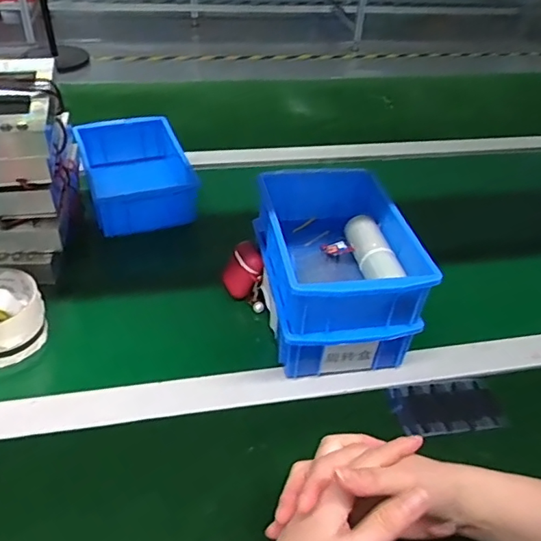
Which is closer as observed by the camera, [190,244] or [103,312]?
[103,312]

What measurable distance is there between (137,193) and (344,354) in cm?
33.7

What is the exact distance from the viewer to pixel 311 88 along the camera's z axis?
115.9cm

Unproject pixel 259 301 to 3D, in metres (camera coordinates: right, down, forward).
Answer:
(-0.012, 0.035, 0.614)

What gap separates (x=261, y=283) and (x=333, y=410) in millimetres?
167

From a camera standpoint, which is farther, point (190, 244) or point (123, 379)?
point (190, 244)

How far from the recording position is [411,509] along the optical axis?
330mm

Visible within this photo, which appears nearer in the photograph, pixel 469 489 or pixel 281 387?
pixel 469 489

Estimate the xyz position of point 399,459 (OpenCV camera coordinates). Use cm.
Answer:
(9.1, 13.4, 38.3)

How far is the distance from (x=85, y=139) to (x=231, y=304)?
1.286 ft

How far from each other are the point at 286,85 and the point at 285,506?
3.346 ft

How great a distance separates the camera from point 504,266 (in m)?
0.821

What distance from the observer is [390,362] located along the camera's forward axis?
0.579m

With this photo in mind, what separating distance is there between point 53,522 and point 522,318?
2.757 ft

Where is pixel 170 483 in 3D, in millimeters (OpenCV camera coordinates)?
(-80, 170, 432)

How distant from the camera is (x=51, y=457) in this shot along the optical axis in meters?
0.448

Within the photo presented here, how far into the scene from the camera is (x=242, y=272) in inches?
24.20

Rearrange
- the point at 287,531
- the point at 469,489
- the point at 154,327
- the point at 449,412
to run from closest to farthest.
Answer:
the point at 287,531
the point at 469,489
the point at 449,412
the point at 154,327

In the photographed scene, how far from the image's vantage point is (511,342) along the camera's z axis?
1.926 feet

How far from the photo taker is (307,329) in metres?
0.492

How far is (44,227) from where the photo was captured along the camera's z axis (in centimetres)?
61.0

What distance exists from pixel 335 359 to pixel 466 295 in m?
0.517

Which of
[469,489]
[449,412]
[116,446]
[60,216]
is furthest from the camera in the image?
[60,216]
